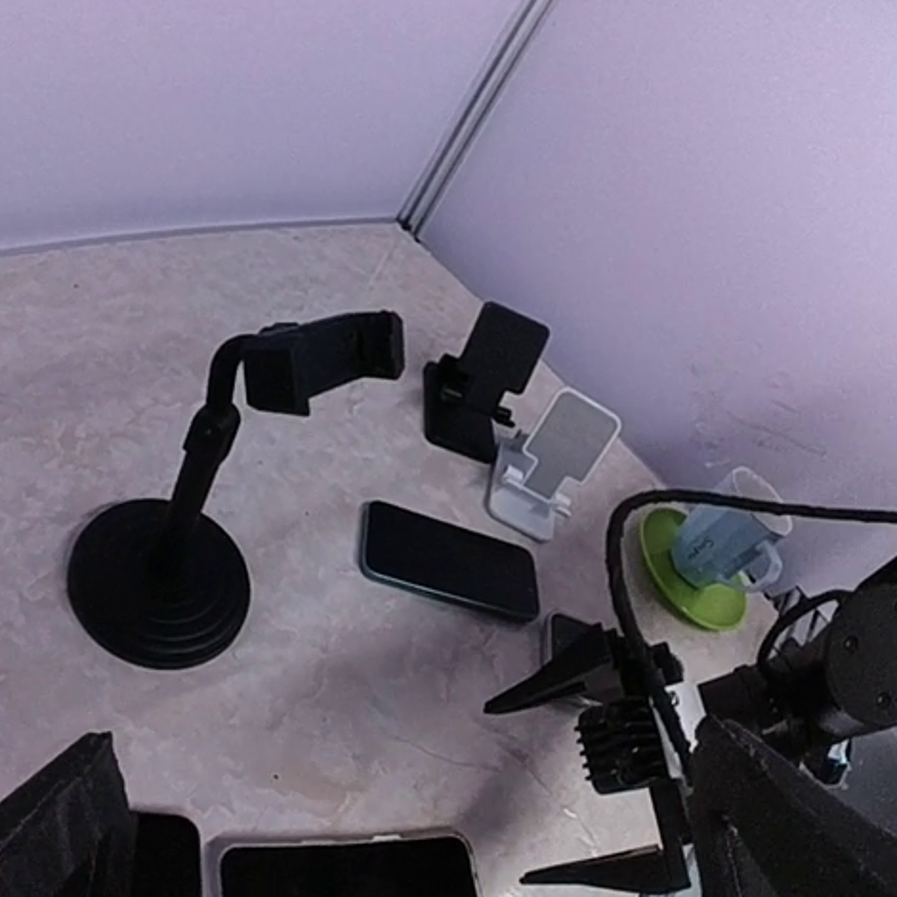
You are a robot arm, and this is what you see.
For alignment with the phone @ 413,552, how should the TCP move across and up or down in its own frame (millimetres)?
right 10, down 203
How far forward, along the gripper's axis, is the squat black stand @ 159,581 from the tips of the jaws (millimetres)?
233
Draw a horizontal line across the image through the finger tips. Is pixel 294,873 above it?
No.
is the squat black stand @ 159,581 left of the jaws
Yes.
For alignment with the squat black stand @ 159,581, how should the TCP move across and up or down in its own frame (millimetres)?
left 139, down 148
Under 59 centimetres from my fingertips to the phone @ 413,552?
Yes.
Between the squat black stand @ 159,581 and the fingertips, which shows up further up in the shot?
The squat black stand @ 159,581.
